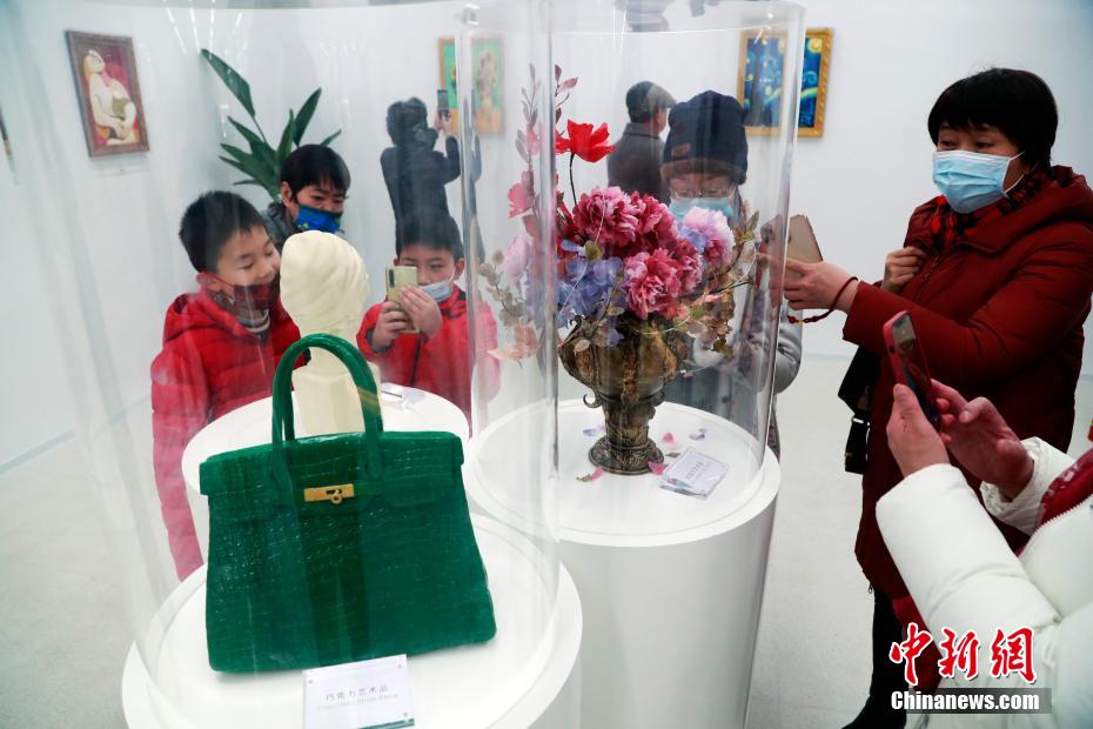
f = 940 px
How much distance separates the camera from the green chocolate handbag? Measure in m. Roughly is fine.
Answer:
Close to 1.2 meters.
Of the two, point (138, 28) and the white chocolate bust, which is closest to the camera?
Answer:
Pretty sure it's point (138, 28).
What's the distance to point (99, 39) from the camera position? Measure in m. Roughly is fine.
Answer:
Roughly 1.2 meters.
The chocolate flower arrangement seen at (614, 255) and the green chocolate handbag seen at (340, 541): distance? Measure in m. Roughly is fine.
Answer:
They're about 0.7 meters apart.
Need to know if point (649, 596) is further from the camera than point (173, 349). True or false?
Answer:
True.
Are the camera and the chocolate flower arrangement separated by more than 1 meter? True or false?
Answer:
True.
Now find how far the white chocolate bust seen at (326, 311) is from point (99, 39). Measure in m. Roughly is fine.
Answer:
Close to 0.5 meters.
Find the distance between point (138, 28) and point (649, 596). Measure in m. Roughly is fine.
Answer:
I get 1.2 meters.
